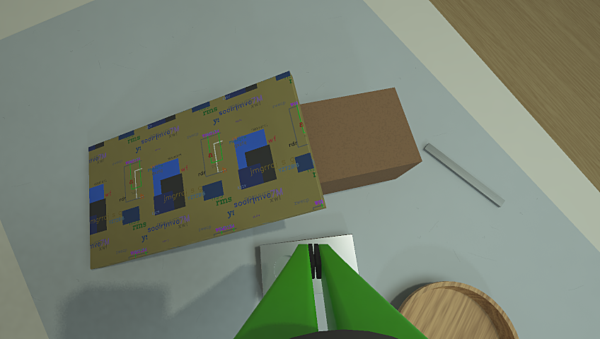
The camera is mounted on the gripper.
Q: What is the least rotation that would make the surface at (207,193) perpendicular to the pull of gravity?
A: roughly 19°
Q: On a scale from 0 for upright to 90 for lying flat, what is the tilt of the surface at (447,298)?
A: roughly 90°
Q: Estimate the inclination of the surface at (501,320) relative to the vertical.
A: roughly 12°
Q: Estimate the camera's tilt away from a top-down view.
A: roughly 17°
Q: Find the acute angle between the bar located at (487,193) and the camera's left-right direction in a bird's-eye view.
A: roughly 41°
